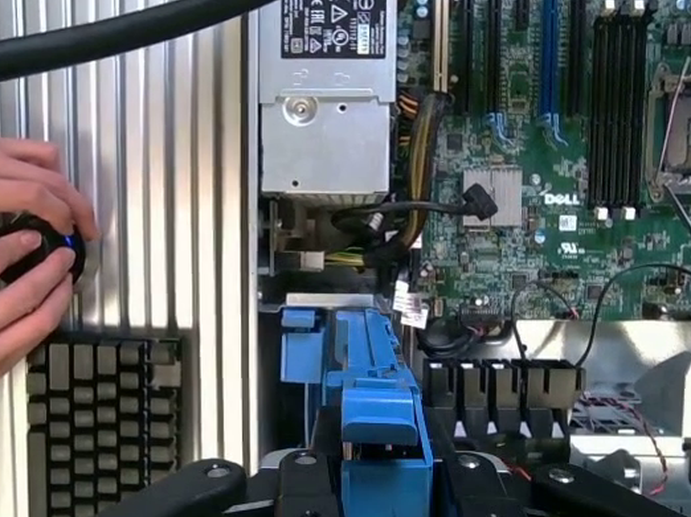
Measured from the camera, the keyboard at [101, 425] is 40 cm away.
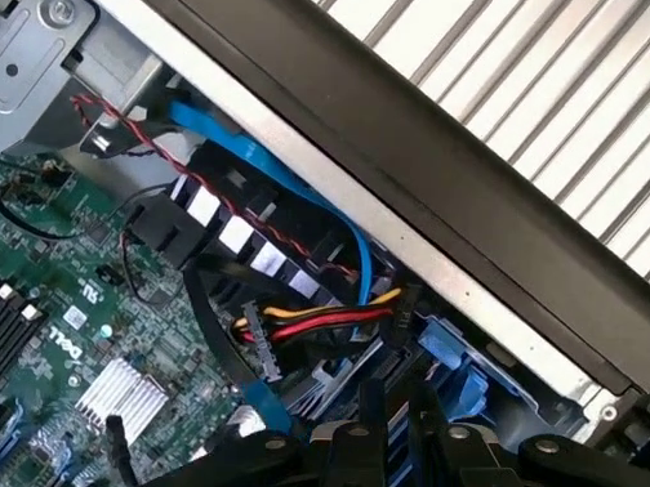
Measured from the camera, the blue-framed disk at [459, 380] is 21 cm away.
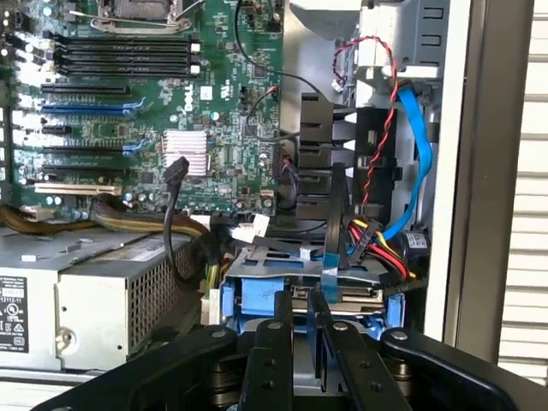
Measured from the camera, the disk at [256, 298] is 21 cm away.
